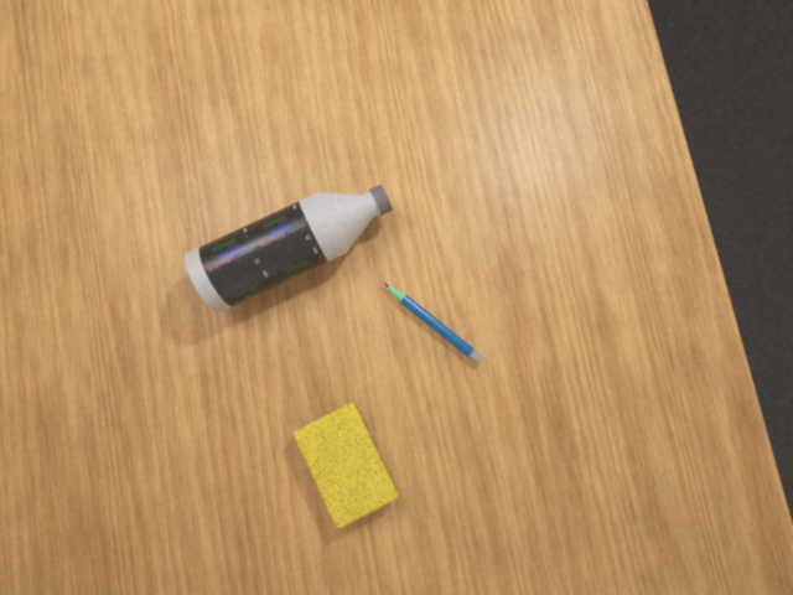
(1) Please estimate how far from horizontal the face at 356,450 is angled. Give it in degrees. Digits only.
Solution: 0
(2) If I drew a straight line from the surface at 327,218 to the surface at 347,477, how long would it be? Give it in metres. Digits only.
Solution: 0.256
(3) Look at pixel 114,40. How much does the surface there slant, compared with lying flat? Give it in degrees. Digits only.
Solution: 0
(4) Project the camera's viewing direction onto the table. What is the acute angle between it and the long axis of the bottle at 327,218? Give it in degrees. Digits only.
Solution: 63
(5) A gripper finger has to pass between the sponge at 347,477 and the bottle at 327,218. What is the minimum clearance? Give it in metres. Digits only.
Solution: 0.141
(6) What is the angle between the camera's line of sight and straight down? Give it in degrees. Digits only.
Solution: 7
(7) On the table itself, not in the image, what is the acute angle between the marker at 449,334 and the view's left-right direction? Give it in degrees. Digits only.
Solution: 39
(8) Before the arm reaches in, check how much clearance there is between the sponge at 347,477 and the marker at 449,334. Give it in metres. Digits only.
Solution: 0.112
